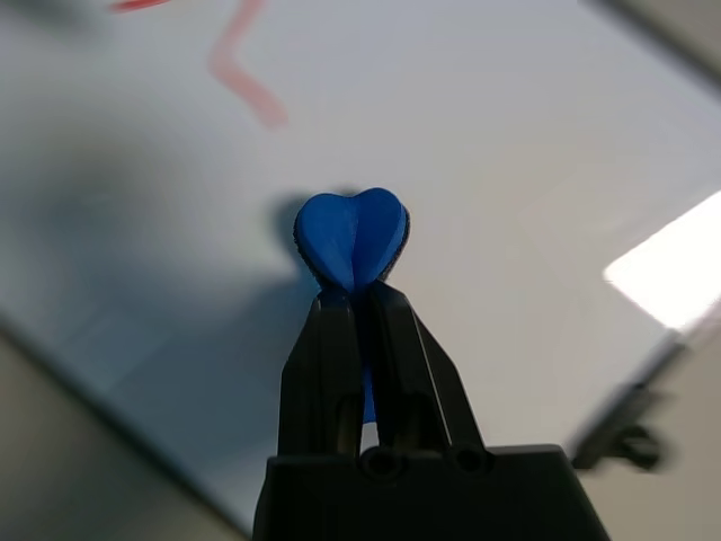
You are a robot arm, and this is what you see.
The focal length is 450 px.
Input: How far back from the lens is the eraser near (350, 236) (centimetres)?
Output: around 13.9 cm
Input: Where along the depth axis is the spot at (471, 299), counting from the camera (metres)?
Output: around 0.172 m
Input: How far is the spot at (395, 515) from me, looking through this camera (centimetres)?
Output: around 6.1 cm
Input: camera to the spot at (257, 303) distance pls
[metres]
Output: around 0.172 m
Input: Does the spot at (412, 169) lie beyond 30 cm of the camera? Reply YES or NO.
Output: NO
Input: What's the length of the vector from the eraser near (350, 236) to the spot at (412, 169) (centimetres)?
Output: around 5.2 cm
